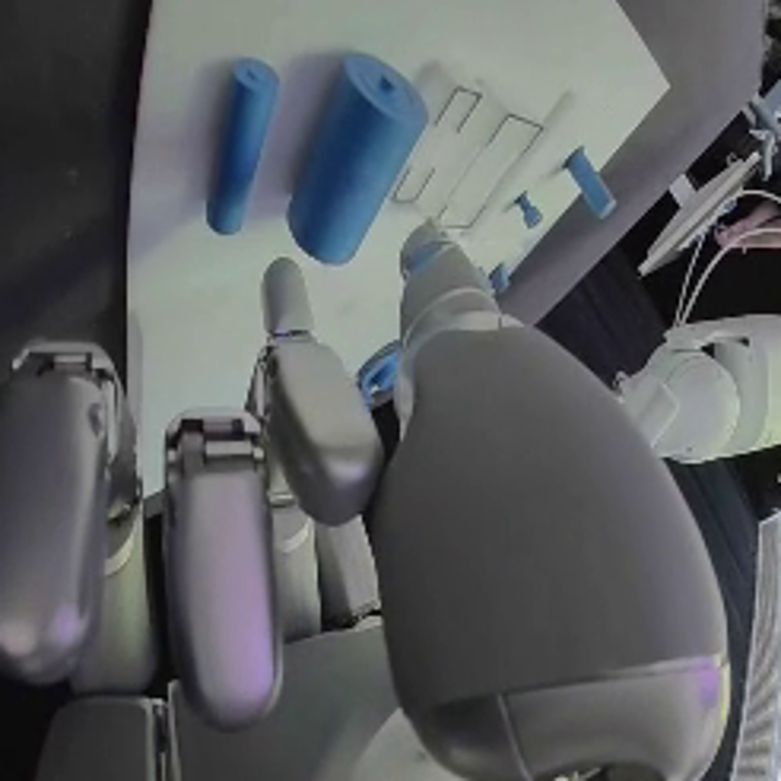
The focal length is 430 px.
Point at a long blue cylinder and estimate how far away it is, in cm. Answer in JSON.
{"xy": [373, 122], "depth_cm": 12.3}
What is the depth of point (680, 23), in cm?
22.6
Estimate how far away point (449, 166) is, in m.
0.194
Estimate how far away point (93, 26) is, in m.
0.081
